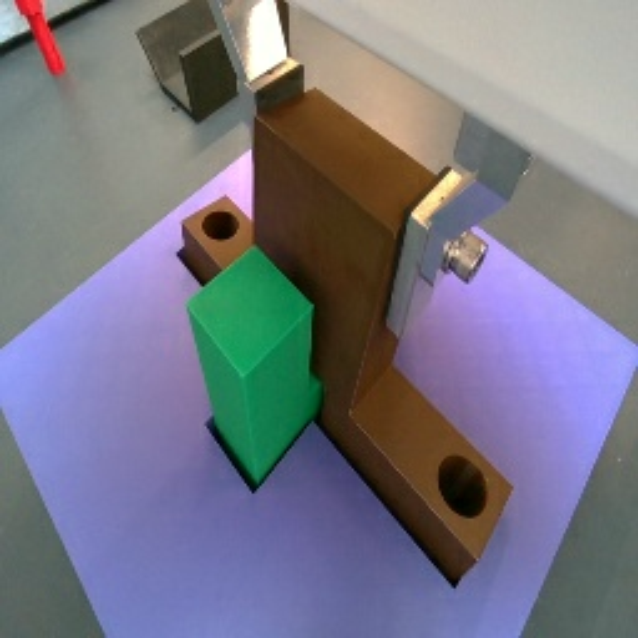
<question>Of the spot at <115, 115> and the spot at <317, 544>, which sits deeper in the scene?
1) the spot at <115, 115>
2) the spot at <317, 544></question>
<answer>1) the spot at <115, 115></answer>
<question>How far is the spot at <215, 302> to the spot at <53, 290>?
1) 0.998 m
2) 0.212 m
3) 0.460 m</question>
<answer>2) 0.212 m</answer>
<question>Estimate the camera's range to the spot at <23, 26>.
1) 0.628 m
2) 0.925 m
3) 0.289 m
4) 0.426 m</question>
<answer>4) 0.426 m</answer>
<question>I need to know which is nearer the camera, the spot at <215, 302> or the spot at <624, 275>.
1) the spot at <624, 275>
2) the spot at <215, 302></question>
<answer>2) the spot at <215, 302></answer>
<question>Looking at this photo, would you say the spot at <387, 247> is nearer to the camera than the spot at <53, 290>?
1) No
2) Yes</question>
<answer>2) Yes</answer>
